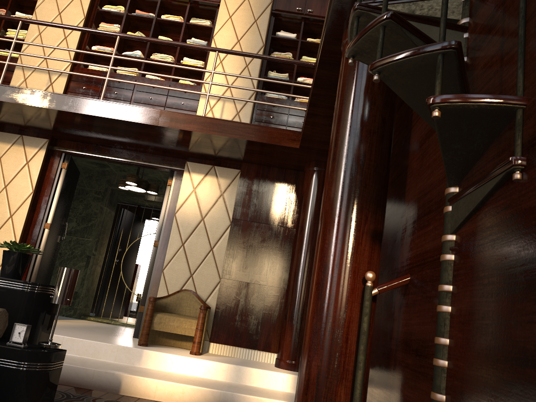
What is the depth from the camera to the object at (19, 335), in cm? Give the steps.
Edges: (21, 323), (16, 346)
Actual size across the line of sight ≈ 11.1 cm
Size in the image = √((21 − 16)² + (346 − 323)²) = 24 px
Focal length ≈ 460 px
Distance = focal length × actual size / size in the image = 460 × 11.1 / 24 = 212.8 cm
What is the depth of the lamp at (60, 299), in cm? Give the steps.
Edges: (69, 267), (48, 348)
Actual size across the line of sight ≈ 41.6 cm
Size in the image = √((69 − 48)² + (348 − 267)²) = 84 px
Distance = focal length × actual size / size in the image = 460 × 41.6 / 84 = 227.8 cm
